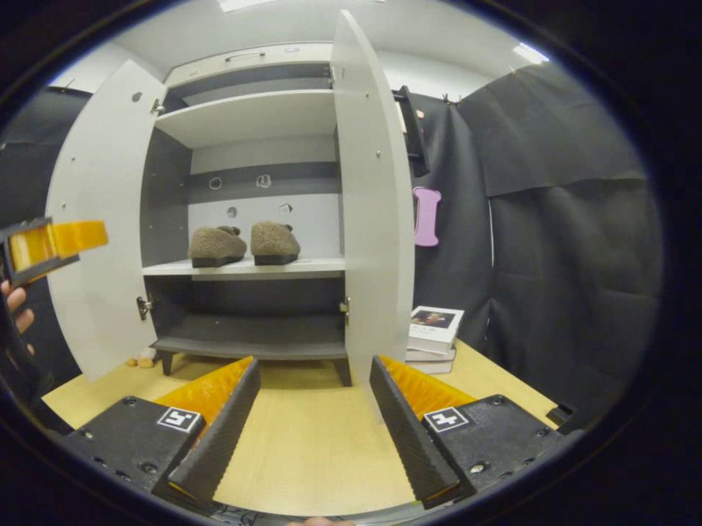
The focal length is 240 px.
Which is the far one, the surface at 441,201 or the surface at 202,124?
The surface at 441,201
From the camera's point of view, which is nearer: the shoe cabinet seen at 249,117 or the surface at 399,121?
The surface at 399,121
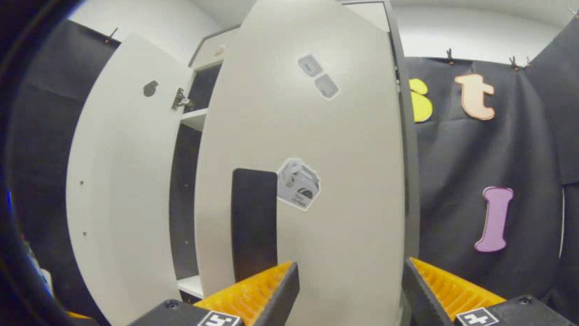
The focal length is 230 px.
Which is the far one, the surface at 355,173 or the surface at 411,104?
The surface at 411,104
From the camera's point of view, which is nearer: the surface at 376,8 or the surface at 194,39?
The surface at 376,8
